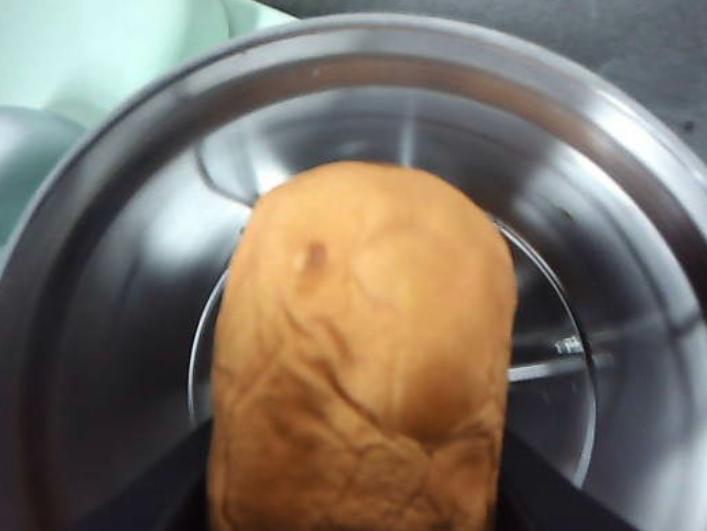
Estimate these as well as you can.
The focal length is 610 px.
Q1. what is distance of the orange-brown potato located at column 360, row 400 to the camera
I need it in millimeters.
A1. 78 mm

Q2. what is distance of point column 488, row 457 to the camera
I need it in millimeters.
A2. 84 mm

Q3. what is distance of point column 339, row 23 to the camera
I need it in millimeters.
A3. 115 mm

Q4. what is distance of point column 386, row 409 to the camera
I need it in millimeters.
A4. 78 mm

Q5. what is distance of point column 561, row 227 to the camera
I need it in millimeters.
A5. 126 mm

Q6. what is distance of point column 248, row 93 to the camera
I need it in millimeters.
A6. 122 mm

